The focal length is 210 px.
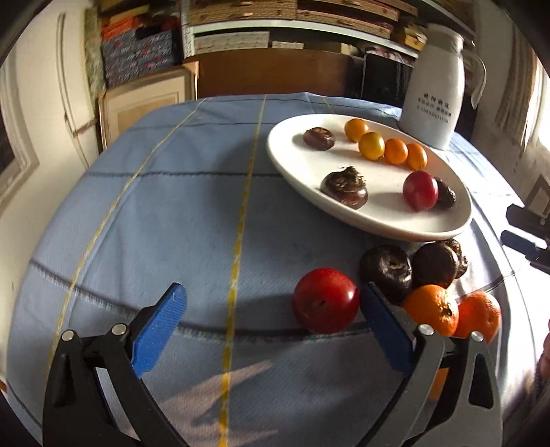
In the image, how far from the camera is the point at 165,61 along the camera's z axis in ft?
2.685

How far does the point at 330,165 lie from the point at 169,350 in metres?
0.241

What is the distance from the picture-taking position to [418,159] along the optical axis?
0.755ft

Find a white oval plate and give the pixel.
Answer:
(344,210)

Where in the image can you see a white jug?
[435,96]

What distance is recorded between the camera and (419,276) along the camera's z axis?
12.6cm

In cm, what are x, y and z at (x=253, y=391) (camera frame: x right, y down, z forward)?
(-1.0, 9.5, 9.4)

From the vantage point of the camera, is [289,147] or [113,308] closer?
[113,308]

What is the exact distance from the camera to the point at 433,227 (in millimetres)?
167

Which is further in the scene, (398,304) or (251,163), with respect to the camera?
(251,163)

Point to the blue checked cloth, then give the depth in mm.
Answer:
(172,224), 180 mm

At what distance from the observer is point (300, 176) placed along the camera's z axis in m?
0.214

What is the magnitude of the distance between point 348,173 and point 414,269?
0.095 m

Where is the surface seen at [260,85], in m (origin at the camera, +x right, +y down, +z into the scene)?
(-0.058, -0.745, 0.936)

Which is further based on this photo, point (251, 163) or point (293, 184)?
point (251, 163)

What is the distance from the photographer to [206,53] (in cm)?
79.4

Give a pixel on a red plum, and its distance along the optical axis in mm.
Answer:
(420, 191), 168 mm

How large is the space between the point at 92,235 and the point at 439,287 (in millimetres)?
309

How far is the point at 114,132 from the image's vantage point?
903 millimetres

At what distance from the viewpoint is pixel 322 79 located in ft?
3.005

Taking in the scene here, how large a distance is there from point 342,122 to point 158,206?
29.0cm
